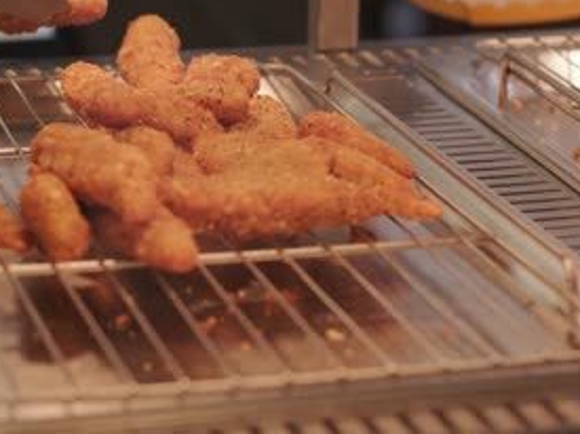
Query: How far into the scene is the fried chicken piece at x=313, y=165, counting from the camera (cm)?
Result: 150.4
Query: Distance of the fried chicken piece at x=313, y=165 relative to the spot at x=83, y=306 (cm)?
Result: 16.6
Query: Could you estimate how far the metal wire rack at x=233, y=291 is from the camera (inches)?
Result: 56.9
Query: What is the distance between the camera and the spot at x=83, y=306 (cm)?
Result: 140.7
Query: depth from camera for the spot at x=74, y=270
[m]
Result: 1.438
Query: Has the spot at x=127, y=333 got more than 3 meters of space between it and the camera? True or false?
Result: false
